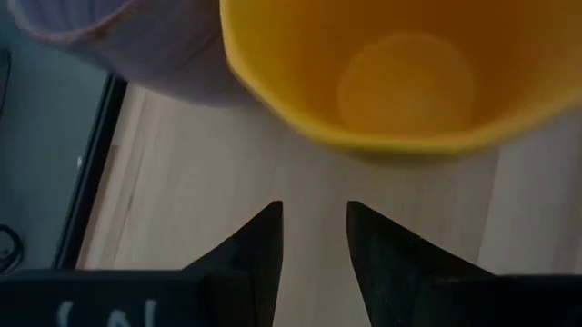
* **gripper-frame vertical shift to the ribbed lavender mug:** 61 mm up
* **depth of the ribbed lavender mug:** 91 mm
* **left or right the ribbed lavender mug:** Left
